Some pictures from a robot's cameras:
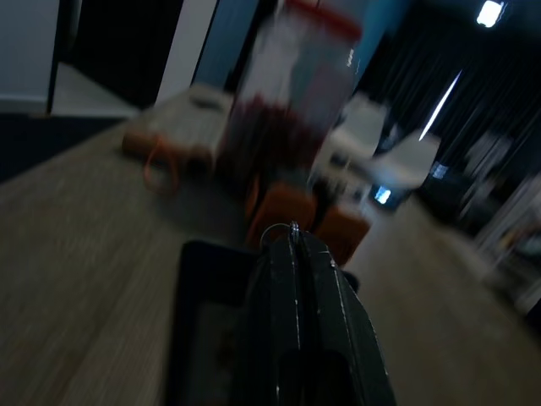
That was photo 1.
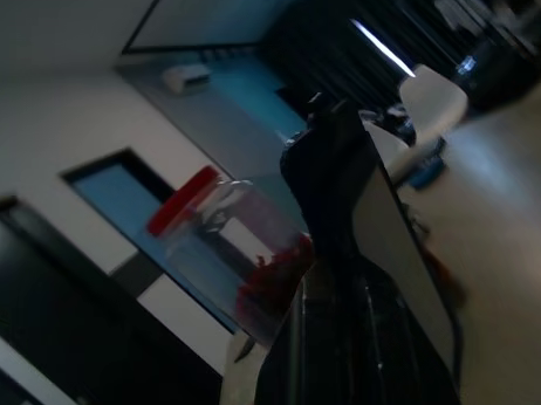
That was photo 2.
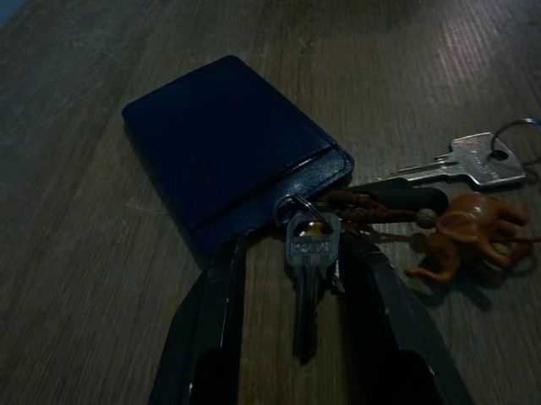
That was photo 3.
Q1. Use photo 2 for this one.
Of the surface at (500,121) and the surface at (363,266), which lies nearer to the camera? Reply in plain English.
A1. That's the surface at (363,266).

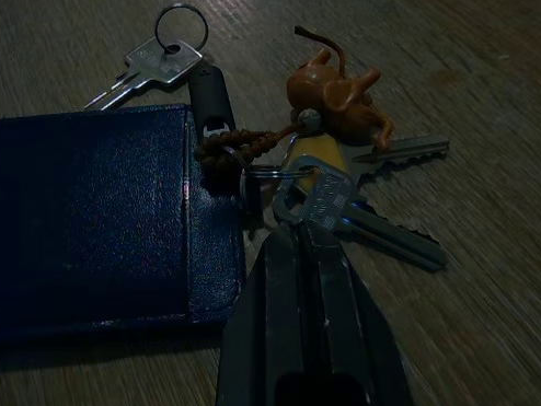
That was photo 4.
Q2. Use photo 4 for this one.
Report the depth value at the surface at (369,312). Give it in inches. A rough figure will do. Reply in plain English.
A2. Somewhere near 3 inches.

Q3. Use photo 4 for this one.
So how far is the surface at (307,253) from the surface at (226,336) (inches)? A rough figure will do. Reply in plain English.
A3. That's roughly 1 inch.

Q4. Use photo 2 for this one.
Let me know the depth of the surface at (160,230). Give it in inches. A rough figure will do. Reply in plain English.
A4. Roughly 24 inches.

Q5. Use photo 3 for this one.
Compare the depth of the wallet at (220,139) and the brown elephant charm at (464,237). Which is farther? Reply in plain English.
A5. I think the wallet.

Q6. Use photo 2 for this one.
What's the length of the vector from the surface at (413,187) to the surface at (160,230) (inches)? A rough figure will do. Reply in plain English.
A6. ~19 inches

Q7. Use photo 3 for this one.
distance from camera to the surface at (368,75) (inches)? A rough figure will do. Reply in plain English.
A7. About 7 inches.

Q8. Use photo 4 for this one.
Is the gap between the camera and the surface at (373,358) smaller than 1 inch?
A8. No

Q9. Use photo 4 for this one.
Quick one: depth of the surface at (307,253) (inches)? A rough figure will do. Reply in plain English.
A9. Roughly 3 inches from the viewpoint.

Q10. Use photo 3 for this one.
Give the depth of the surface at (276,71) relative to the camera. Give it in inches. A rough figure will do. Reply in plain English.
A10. About 8 inches from the camera.

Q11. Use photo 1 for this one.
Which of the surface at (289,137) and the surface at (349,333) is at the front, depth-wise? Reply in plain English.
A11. The surface at (349,333) is closer to the camera.

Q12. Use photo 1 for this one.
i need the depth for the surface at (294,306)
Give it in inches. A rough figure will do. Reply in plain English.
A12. That's 3 inches.

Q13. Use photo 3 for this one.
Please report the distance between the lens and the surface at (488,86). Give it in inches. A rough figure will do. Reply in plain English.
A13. 6 inches or so.

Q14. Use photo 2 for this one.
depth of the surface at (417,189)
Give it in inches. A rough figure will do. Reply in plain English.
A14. That's 32 inches.

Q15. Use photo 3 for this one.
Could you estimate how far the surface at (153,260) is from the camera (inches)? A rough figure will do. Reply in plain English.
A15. That's 5 inches.

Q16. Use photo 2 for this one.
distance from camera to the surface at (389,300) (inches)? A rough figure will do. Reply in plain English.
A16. About 3 inches.

